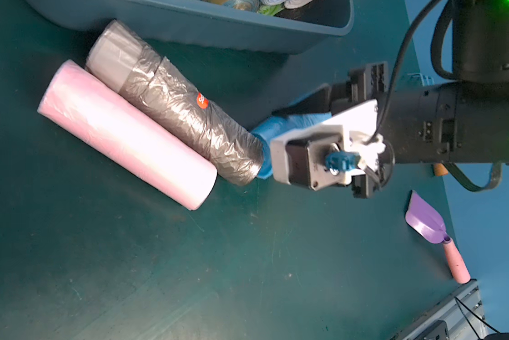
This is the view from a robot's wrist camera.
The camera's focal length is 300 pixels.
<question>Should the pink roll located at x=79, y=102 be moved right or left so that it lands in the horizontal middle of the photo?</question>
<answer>Right.</answer>
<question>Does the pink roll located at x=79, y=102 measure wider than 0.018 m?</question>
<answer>Yes.</answer>
